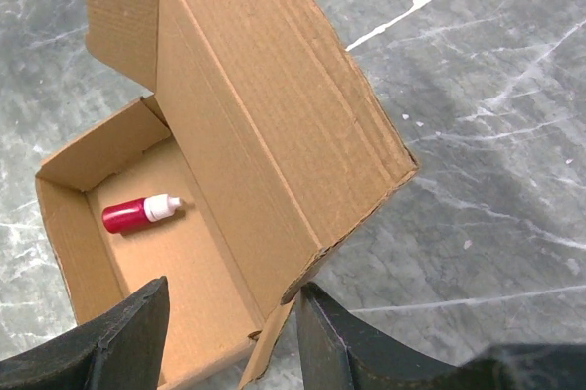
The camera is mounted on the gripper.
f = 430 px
Horizontal move in the image needed to bring the box at (261, 136) to the small red bottle at (131, 214): left.
The small red bottle at (131, 214) is the target; the vertical direction the box at (261, 136) needs to travel in the image is down.
Pushing the box at (261, 136) to the small red bottle at (131, 214) moves it, in depth from the camera, farther
